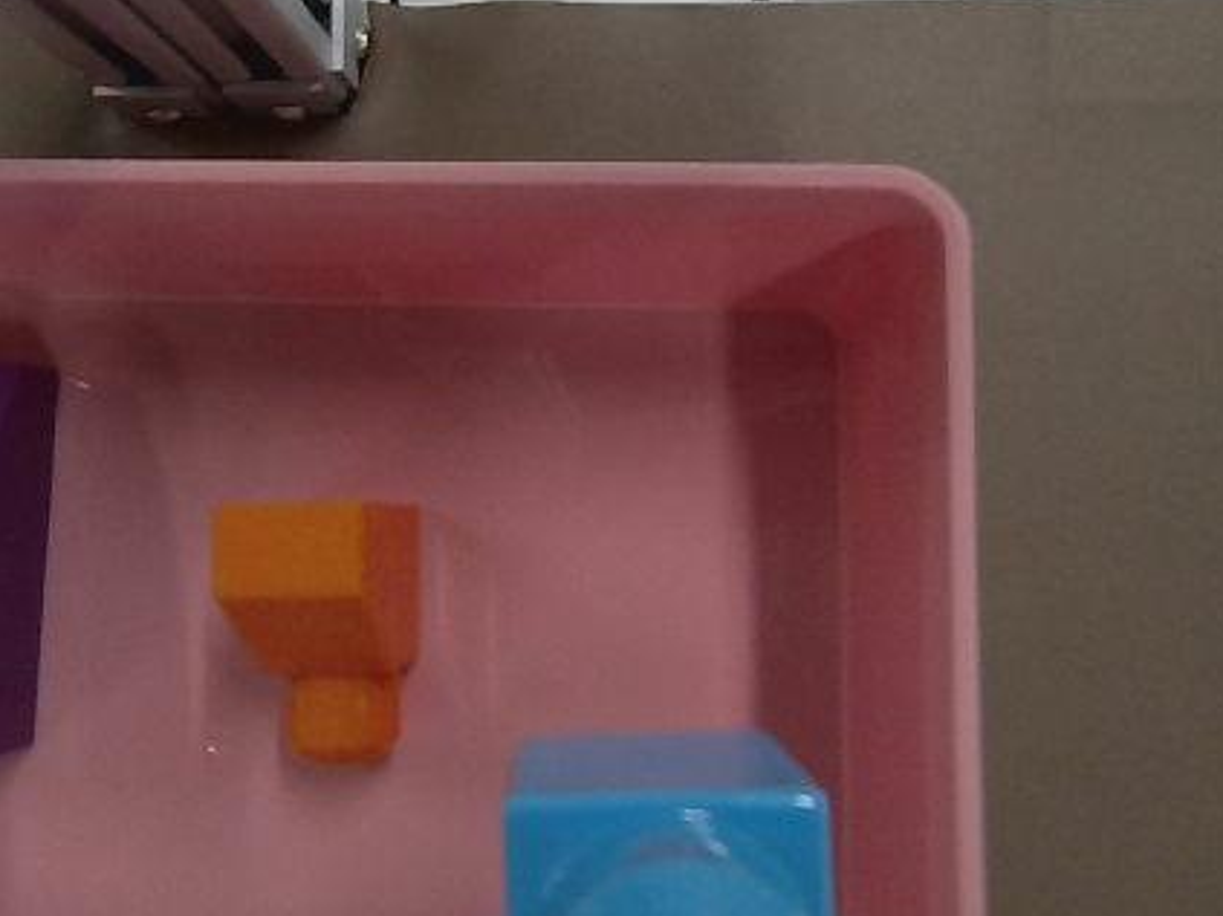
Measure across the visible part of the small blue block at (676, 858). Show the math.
Real size ≈ 3.6 cm
Opposite edges: (507, 858), (831, 858)
Apparent size = 831 - 507 = 324 px
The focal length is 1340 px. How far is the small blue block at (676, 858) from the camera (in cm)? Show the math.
Distance from the camera = focal length * real size / apparent size = 1340 * 3.6 / 324 = 14.9 cm
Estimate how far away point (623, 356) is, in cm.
33.6
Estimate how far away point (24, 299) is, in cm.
35.4
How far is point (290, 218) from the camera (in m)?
0.273
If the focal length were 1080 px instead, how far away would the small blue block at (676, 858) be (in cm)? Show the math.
Distance from the camera = focal length * real size / apparent size = 1080 * 3.6 / 324 = 12.0 cm
